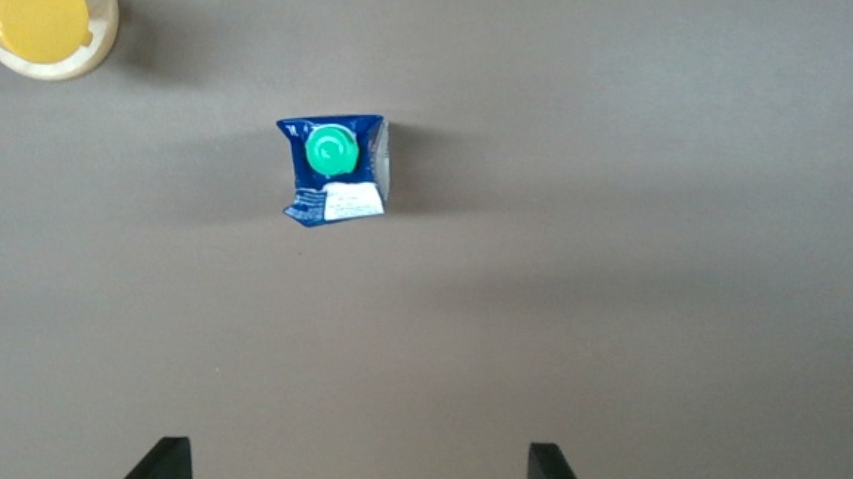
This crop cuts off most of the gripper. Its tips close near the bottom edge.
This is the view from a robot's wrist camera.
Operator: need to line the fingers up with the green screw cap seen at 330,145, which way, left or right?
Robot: left
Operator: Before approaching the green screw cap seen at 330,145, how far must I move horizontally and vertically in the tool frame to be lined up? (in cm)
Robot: 3.2 centimeters left; 11.6 centimeters up
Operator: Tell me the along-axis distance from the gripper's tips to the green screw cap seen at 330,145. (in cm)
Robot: about 20.9 centimeters
